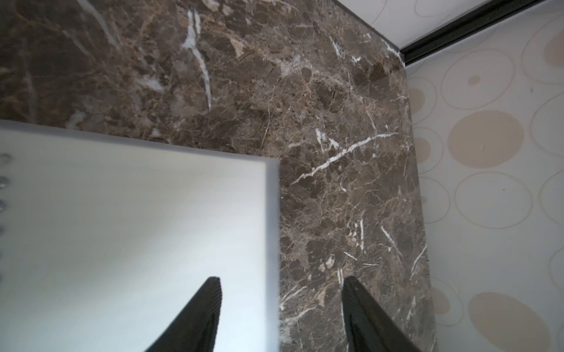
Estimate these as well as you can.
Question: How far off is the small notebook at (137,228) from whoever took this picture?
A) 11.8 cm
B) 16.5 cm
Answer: A)

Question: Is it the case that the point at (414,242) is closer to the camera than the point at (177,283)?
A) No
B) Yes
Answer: A)

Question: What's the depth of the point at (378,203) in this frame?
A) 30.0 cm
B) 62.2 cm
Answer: A)

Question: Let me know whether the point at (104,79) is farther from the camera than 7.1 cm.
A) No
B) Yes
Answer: B)

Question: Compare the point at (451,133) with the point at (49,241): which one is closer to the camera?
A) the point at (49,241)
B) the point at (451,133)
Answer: A)

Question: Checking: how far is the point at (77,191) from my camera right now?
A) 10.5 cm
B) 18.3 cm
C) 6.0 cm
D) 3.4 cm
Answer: A)

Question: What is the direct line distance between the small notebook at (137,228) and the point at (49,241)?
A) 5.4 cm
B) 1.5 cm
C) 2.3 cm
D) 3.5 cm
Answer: D)

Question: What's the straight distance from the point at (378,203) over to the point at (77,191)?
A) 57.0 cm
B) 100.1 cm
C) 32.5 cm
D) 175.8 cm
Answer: C)

